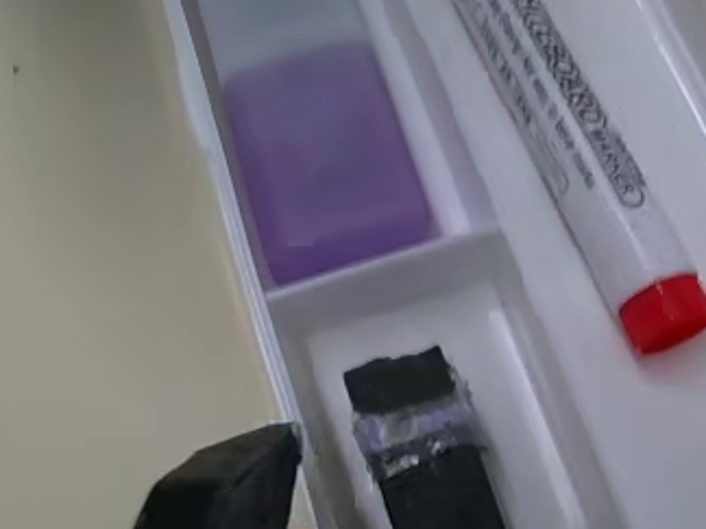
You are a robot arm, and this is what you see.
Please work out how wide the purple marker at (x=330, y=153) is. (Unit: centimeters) roughly 2.7 cm
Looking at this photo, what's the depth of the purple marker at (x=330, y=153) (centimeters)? roughly 14.0 cm
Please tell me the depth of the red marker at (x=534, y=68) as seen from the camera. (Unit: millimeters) roughly 137 mm
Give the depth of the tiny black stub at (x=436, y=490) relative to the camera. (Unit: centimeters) roughly 11.3 cm
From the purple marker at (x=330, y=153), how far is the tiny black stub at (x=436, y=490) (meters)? roughly 0.060 m
